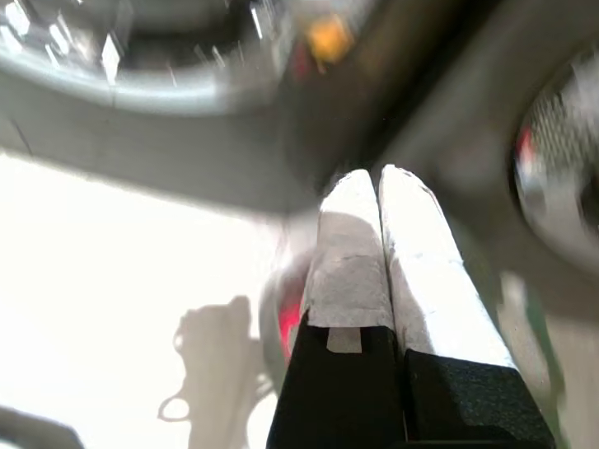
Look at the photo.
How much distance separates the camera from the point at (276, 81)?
56.3 cm
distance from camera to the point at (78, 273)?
83.8 cm
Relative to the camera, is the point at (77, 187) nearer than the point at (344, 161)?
no
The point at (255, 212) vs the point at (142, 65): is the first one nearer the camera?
no
